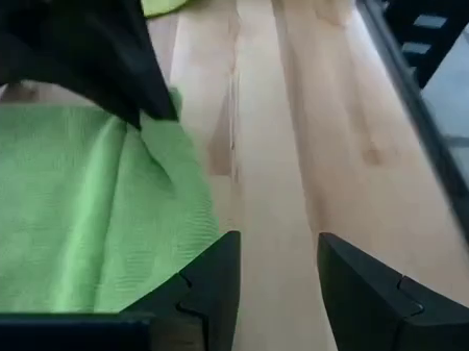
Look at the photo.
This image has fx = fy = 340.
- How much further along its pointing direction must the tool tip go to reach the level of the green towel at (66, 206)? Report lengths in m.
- Moving straight along its axis, the tool tip reaches the level of the green towel at (66, 206) after 0.059 metres.
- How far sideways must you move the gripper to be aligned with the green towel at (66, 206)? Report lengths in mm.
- The arm's lateral step to align the jaws with the green towel at (66, 206) is 105 millimetres left.
